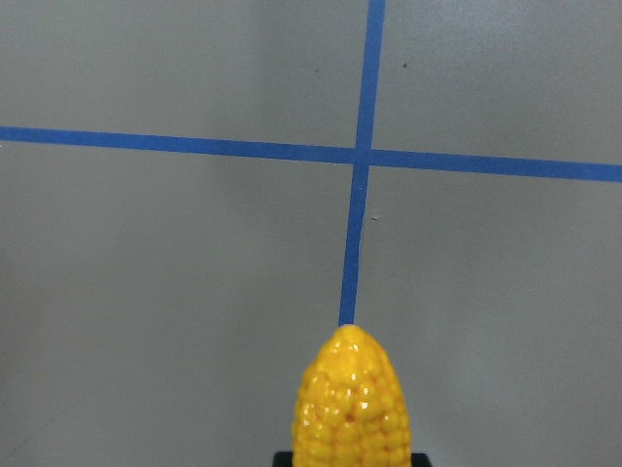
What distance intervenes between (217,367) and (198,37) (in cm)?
22.1

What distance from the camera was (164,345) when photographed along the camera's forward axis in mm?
315

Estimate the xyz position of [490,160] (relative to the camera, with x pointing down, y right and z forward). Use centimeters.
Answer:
(-4.4, 10.9, 27.2)

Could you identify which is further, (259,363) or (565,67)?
(259,363)

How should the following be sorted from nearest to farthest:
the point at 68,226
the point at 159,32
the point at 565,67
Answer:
1. the point at 565,67
2. the point at 159,32
3. the point at 68,226

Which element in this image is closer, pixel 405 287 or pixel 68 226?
pixel 405 287

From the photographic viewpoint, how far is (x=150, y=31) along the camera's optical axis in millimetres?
298

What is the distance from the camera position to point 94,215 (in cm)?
31.5

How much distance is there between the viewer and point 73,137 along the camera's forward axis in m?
0.31

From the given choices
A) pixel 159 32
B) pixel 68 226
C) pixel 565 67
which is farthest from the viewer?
pixel 68 226

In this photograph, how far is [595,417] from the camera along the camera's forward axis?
277 mm

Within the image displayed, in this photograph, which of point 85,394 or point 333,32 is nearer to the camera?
point 333,32

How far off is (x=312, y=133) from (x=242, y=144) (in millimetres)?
46

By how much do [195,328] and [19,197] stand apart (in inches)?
6.25

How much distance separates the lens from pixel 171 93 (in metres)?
0.30

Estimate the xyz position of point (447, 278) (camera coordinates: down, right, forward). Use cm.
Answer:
(2.9, 8.6, 28.2)

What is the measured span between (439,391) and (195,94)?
0.25 metres

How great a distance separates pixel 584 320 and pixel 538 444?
0.274 feet

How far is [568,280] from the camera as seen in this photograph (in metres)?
0.27

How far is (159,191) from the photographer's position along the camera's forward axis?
306 mm

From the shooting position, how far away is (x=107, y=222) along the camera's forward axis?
31.3cm

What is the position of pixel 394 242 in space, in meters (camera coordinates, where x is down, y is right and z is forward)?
(0.006, 0.053, 0.285)

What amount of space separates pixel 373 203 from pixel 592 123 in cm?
13.5
